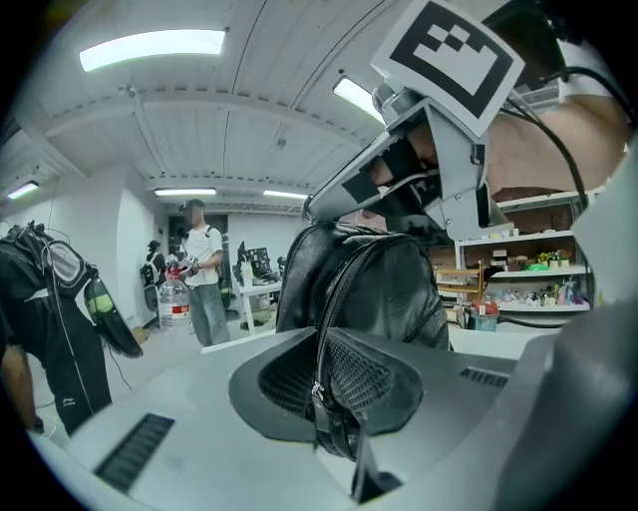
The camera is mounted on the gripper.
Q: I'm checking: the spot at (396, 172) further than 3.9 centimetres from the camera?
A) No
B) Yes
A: B) Yes
